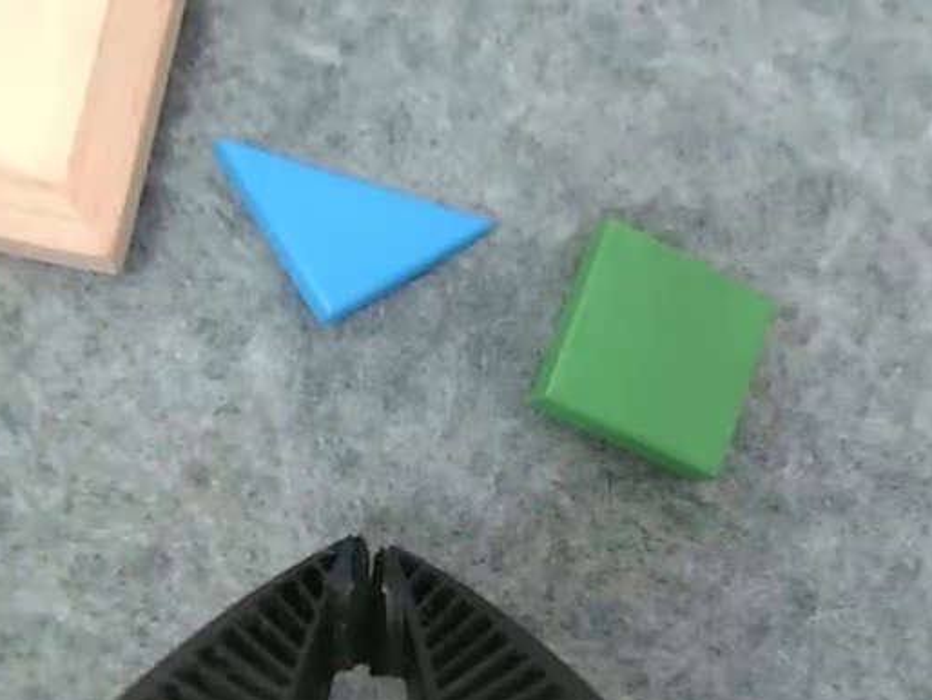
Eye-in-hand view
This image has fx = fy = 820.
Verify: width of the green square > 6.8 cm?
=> no
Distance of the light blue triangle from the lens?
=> The depth is 13.7 cm.
